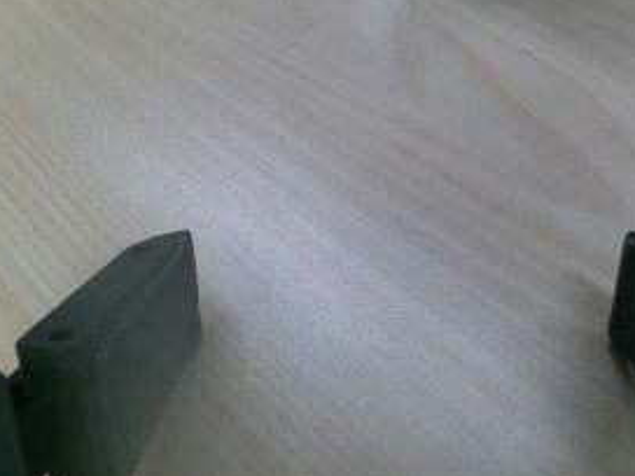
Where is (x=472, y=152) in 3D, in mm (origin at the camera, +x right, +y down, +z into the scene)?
(38, -21, 121)

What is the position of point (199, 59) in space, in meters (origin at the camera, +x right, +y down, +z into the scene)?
(-0.032, -0.049, 0.142)

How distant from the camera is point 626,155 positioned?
4.61 inches

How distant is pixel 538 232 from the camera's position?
0.361 feet

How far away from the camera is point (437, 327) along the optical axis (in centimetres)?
10.3

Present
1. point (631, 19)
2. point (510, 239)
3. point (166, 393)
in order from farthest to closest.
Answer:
point (631, 19) → point (510, 239) → point (166, 393)

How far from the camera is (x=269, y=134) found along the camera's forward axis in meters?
0.128

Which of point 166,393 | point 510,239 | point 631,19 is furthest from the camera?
point 631,19

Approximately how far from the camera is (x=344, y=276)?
110 millimetres

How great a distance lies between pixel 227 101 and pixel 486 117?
2.65 inches

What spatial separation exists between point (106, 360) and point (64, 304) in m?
0.011

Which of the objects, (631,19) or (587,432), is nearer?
(587,432)

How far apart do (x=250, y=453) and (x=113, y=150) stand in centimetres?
8.1

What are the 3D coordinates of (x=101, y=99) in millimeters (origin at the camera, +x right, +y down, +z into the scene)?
(-57, -37, 138)

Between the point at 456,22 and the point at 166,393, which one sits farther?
the point at 456,22

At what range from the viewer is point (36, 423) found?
6.3 cm

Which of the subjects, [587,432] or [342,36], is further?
[342,36]

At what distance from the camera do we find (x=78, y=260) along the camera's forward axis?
0.384ft

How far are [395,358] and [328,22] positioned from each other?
3.84 inches

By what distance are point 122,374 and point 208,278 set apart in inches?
1.77

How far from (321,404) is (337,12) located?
109 millimetres

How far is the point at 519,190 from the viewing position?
11.5cm

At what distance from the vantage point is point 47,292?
0.114 meters
